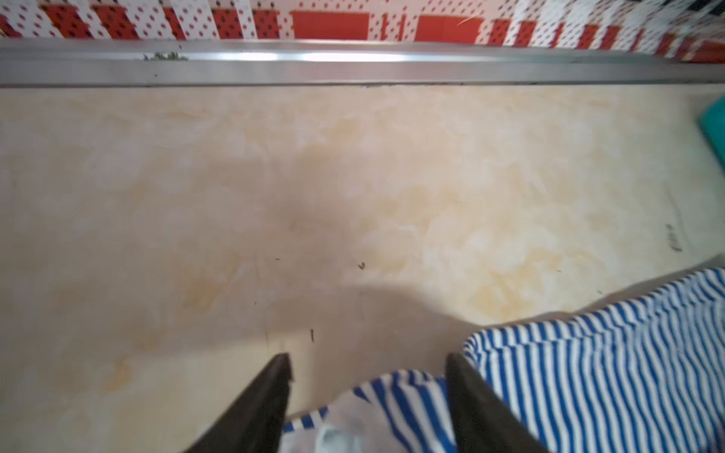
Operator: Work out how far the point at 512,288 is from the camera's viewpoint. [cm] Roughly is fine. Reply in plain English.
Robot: The range from the camera to the point at 512,288 is 17 cm.
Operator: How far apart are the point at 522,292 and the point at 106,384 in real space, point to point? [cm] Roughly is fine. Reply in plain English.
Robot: The point at 522,292 and the point at 106,384 are 24 cm apart.
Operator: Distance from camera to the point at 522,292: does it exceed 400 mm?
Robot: No
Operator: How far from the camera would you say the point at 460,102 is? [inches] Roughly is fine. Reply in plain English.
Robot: In this image, the depth of the point at 460,102 is roughly 8 in.
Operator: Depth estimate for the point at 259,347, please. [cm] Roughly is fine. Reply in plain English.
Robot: The range from the camera to the point at 259,347 is 14 cm.
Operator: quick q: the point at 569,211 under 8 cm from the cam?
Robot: No
